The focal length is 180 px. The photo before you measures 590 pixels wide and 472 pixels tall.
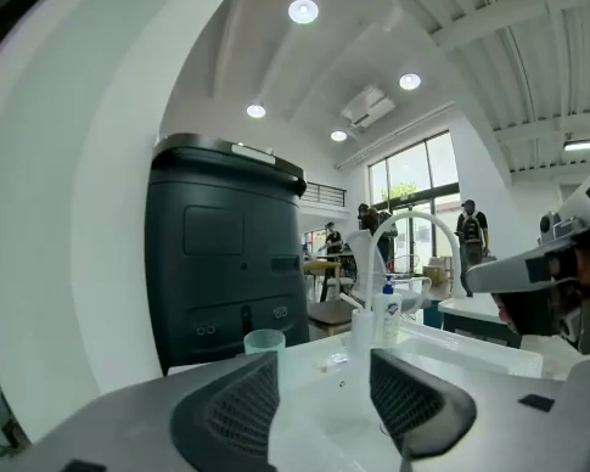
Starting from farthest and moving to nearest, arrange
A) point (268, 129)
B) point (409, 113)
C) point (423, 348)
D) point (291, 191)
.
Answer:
point (268, 129), point (409, 113), point (291, 191), point (423, 348)

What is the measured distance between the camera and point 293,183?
0.63m

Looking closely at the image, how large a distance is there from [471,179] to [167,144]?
5.41 meters

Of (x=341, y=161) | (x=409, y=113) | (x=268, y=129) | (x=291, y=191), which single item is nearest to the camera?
(x=291, y=191)

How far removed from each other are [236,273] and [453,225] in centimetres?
548.1

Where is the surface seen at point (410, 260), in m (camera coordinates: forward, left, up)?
(4.702, -3.374, -0.665)

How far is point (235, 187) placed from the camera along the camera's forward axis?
1.698ft

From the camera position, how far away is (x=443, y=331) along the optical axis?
15.53 inches

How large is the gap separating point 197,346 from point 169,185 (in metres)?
0.41

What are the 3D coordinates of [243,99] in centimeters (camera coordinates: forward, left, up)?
(462.6, 149.0, 382.7)

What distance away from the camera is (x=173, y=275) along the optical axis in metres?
0.41

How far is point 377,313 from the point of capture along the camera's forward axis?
0.43 meters

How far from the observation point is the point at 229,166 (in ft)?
1.60

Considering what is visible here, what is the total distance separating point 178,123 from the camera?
4423mm

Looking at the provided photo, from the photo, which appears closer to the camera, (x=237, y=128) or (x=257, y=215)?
(x=257, y=215)

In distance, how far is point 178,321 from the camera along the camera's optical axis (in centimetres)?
39.2

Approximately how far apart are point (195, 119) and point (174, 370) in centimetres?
614.1

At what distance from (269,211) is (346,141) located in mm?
7360

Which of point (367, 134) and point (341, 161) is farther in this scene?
point (341, 161)

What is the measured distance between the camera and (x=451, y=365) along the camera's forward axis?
0.920 feet

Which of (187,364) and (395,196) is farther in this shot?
(395,196)

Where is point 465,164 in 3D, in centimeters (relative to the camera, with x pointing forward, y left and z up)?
(332.8, -406.7, 193.7)

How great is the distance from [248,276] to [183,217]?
9.16 inches
